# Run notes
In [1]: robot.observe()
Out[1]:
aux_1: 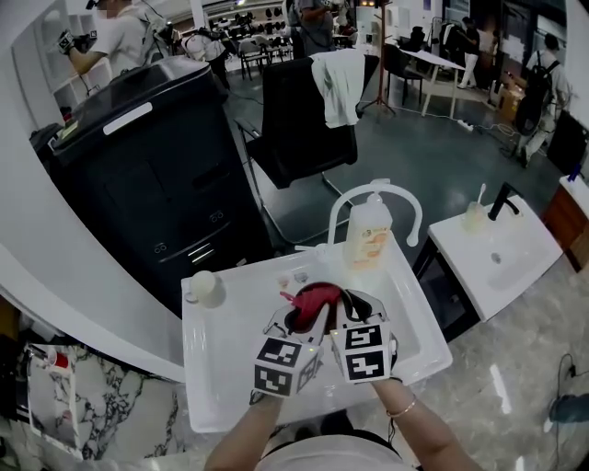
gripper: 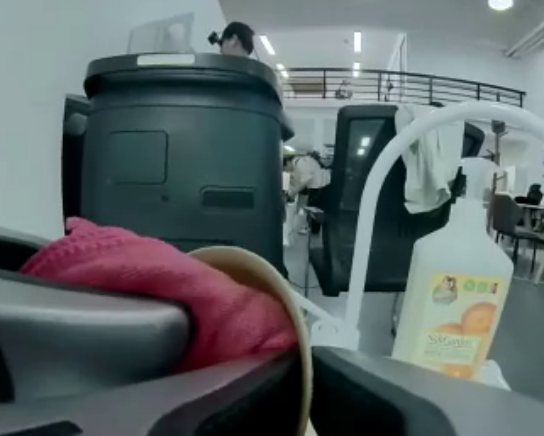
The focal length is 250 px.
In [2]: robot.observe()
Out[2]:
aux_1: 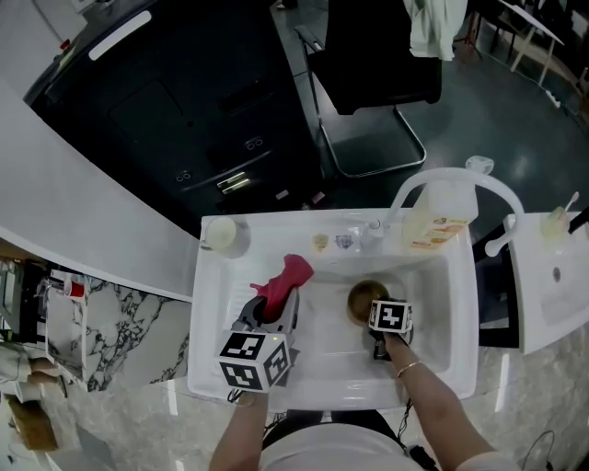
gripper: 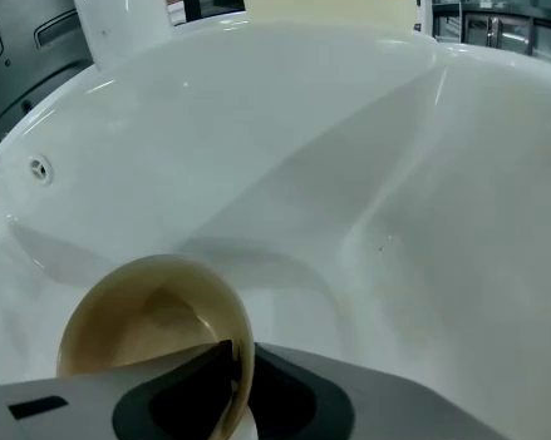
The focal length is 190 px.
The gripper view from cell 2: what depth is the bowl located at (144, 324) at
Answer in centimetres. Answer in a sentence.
The camera's distance to the bowl located at (144, 324) comes out to 10.2 centimetres.

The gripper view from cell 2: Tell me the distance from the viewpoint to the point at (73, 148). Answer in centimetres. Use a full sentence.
The camera sees the point at (73, 148) at a depth of 7.9 centimetres.

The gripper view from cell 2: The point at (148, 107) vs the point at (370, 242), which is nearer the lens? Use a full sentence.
Of the point at (148, 107) and the point at (370, 242), the lower depth value goes to the point at (148, 107).

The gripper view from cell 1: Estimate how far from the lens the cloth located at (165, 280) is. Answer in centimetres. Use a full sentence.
The camera is separated from the cloth located at (165, 280) by 8.5 centimetres.

